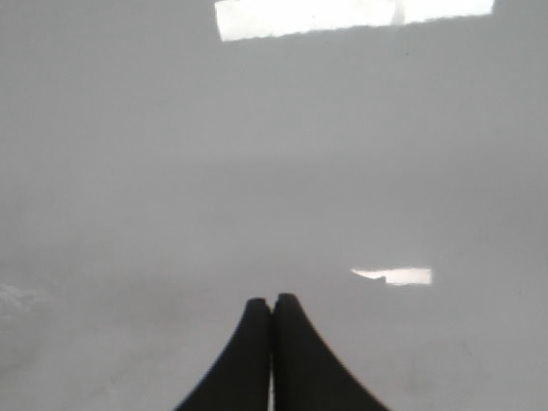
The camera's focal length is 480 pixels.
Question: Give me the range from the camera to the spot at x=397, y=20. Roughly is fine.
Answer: approx. 28 centimetres

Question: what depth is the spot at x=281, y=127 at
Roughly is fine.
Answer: approx. 29 centimetres

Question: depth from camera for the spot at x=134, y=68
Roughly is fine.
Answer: approx. 30 centimetres

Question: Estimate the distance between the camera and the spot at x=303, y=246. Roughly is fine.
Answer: approx. 28 centimetres

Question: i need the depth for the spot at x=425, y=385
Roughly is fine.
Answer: approx. 27 centimetres

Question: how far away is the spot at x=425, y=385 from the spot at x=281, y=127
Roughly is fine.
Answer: approx. 17 centimetres

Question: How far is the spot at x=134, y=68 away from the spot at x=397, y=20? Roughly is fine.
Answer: approx. 16 centimetres

